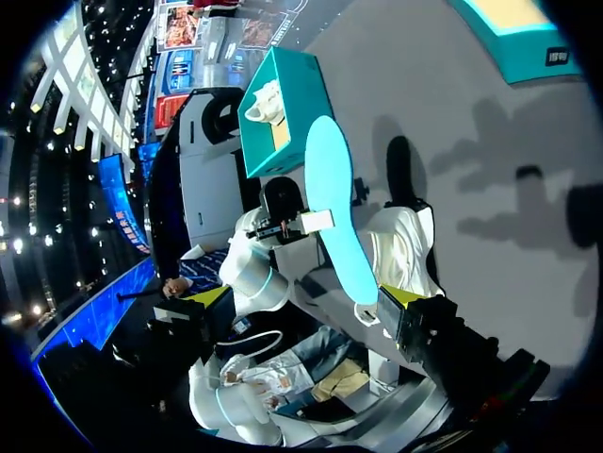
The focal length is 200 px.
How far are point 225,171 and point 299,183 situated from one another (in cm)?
220.5

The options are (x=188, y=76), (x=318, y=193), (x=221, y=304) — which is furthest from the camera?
(x=188, y=76)

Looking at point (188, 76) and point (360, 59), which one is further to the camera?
point (188, 76)

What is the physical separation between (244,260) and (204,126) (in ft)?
8.766

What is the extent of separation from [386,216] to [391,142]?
0.533 feet

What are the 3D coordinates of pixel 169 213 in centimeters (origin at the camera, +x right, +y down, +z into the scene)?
(-182.6, -5.0, 222.1)

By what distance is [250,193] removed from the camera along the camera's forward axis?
2721 mm

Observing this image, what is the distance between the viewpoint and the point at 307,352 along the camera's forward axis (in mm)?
1311

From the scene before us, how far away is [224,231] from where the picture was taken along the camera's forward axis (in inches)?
98.63

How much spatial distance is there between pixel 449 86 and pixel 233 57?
565.7cm

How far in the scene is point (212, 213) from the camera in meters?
2.424

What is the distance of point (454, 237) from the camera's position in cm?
27.3

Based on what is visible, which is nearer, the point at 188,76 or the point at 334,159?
the point at 334,159

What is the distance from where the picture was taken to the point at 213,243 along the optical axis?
240.5cm

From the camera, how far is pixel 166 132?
2095 mm

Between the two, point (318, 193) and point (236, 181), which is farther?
point (236, 181)

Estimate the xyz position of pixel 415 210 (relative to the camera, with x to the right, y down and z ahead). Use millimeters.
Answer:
(189, -11, 310)

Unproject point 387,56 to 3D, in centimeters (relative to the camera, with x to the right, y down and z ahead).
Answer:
(16.5, -32.6, 28.0)

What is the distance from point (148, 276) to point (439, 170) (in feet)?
21.111

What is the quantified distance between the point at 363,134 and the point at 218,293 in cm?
42.0

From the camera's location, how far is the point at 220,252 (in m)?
1.762

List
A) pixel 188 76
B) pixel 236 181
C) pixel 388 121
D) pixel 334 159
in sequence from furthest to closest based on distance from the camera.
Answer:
pixel 188 76, pixel 236 181, pixel 388 121, pixel 334 159

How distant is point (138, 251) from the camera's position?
4.243 metres
